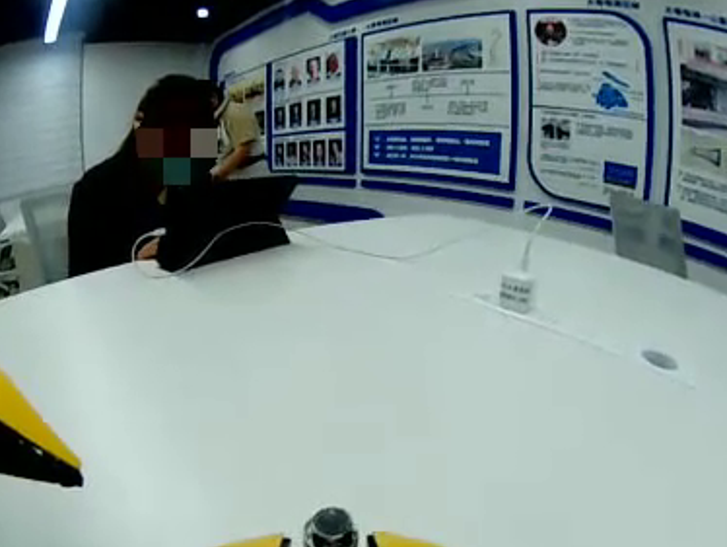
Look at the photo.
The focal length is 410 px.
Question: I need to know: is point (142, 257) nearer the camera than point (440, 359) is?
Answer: No.

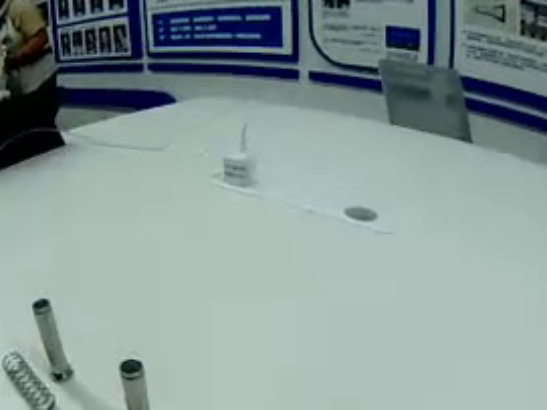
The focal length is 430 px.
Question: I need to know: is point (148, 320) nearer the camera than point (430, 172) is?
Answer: Yes.

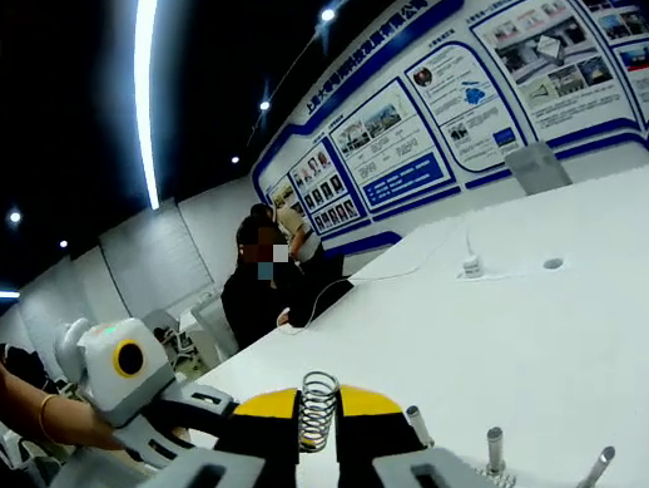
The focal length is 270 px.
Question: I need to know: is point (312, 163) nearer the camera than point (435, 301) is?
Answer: No.

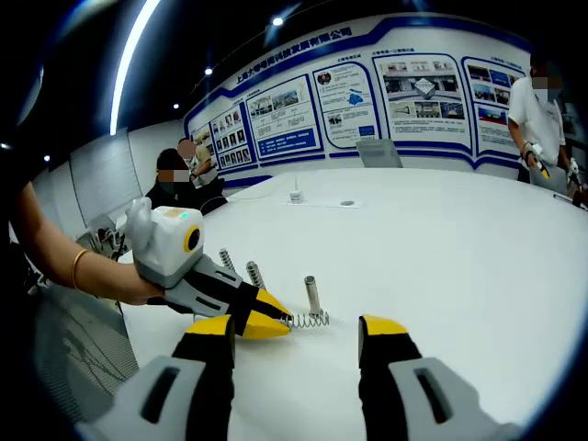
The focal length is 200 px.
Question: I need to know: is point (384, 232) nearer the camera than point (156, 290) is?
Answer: No.

